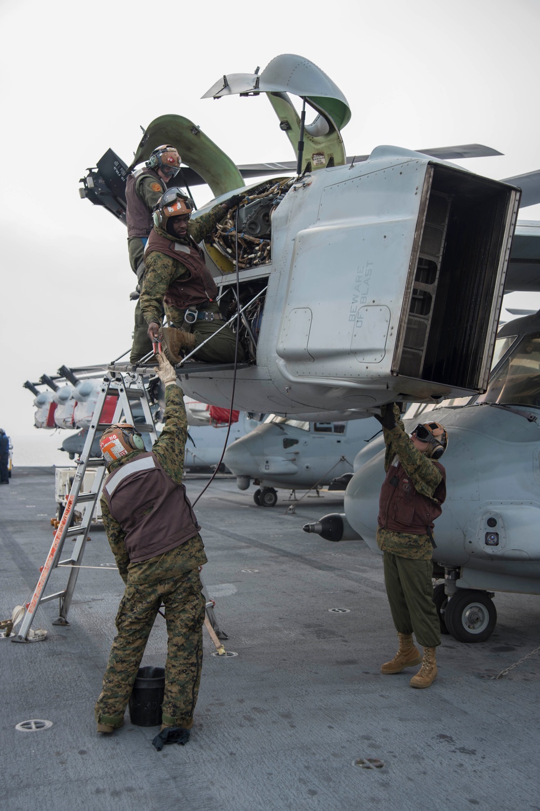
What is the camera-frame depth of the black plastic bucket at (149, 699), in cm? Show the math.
Edge pixels: (149, 666), (144, 726)
Real span parallel to the image plane ≈ 34.6 cm
Span in the image = sqrt((149 - 144)^2 + (726 - 666)^2) = 60 px
Focal length ≈ 650 px
Depth = focal length * real span / span in the image = 650 * 34.6 / 60 = 374.8 cm
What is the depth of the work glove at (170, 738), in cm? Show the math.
Edge pixels: (151, 742), (189, 732)
Real span parallel to the image plane ≈ 20.8 cm
Span in the image = sqrt((189 - 151)^2 + (742 - 732)^2) = 39 px
Depth = focal length * real span / span in the image = 650 * 20.8 / 39 = 346.7 cm
